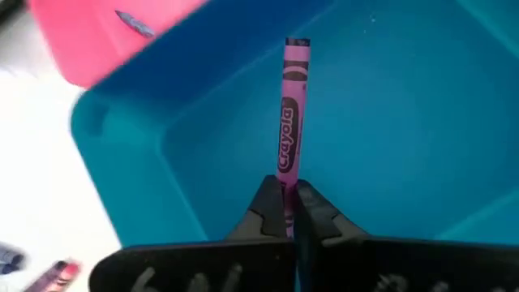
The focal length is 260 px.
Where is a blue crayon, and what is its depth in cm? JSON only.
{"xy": [128, 19], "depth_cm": 23.9}
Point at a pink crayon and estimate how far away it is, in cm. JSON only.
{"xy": [296, 45], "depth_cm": 9.1}
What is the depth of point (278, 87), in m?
0.20
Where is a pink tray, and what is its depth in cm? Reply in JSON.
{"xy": [92, 41], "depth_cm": 24.4}
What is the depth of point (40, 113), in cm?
24.5
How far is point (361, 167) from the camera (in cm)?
17.7
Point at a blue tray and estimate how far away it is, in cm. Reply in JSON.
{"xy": [409, 153], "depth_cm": 17.1}
